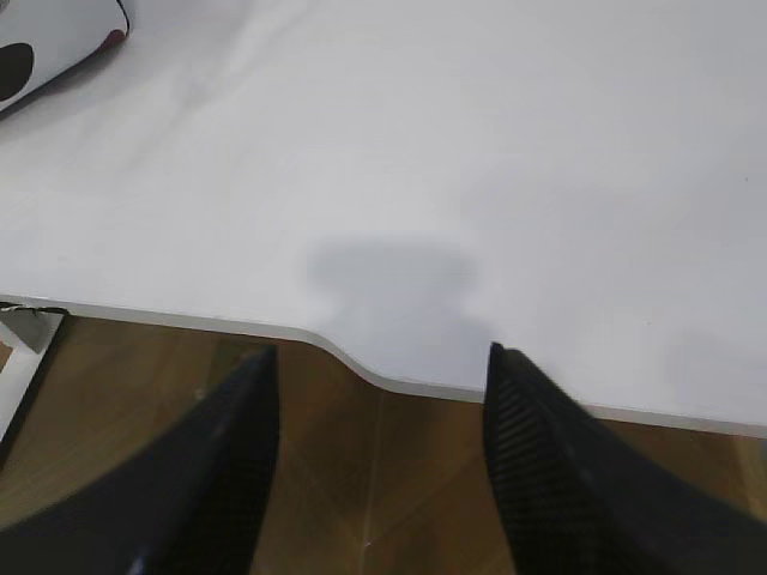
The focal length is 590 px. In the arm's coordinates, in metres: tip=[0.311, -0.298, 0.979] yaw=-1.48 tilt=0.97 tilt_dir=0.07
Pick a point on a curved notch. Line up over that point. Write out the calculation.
Curved notch: at (349, 352)
Spot straight below the gripper: (366, 525)
Gap right in the image ≈ -0.009 m
Gap up in the image ≈ 0.090 m
Image right, in the arm's axes = (cos(yaw), sin(yaw)) = (cos(-1.48), sin(-1.48)) = (0.091, -0.996)
Image up, in the arm's axes = (-sin(yaw), cos(yaw)) = (0.996, 0.091)
Move = gap right × image right + gap up × image up = -0.009 × (0.091, -0.996) + 0.090 × (0.996, 0.091) = (0.089, 0.017) m
New position = tip + move = (0.311, -0.298) + (0.089, 0.017) = (0.400, -0.281) m
Length of the move = √(0.089² + 0.017²) = 0.091 m
Lined up before the move (within 0.02 m)? 0.091 ≥ 0.02, so no
